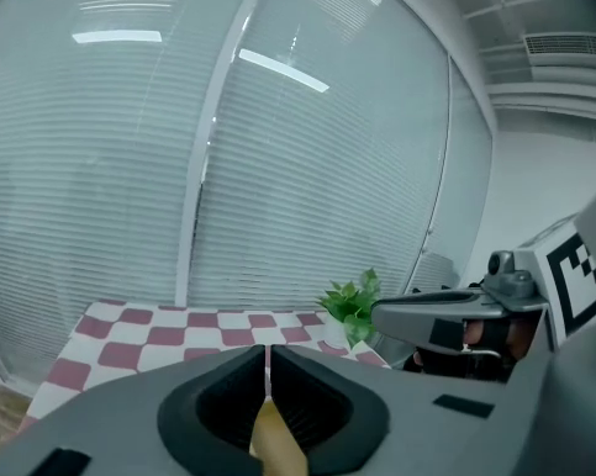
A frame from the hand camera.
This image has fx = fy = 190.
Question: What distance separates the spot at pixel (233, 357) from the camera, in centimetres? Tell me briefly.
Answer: The z-distance from the camera to the spot at pixel (233, 357) is 8.1 centimetres.

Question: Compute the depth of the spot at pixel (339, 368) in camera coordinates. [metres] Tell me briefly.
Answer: In camera coordinates, the spot at pixel (339, 368) has a depth of 0.075 metres.

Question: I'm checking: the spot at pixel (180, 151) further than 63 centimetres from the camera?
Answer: No.

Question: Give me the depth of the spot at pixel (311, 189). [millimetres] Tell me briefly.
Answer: From the viewpoint of this photo, the spot at pixel (311, 189) is 579 millimetres away.

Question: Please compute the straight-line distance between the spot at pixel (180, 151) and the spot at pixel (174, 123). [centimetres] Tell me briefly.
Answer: The spot at pixel (180, 151) and the spot at pixel (174, 123) are 7.2 centimetres apart.

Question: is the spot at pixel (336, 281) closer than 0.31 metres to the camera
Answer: No.

